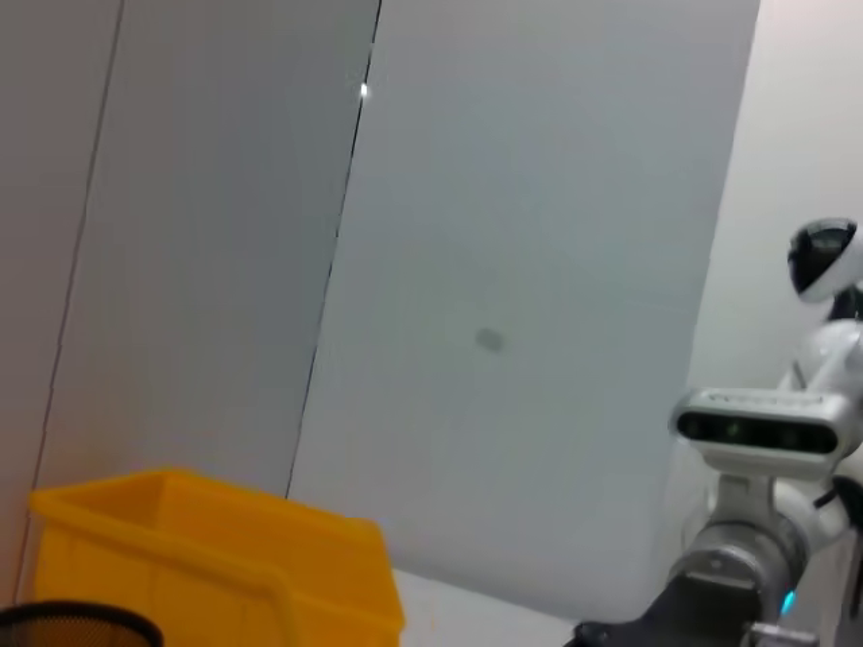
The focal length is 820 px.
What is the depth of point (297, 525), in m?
0.607
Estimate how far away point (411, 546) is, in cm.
90.6
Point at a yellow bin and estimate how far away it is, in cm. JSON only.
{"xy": [232, 566], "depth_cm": 47.7}
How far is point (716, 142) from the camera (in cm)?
84.1
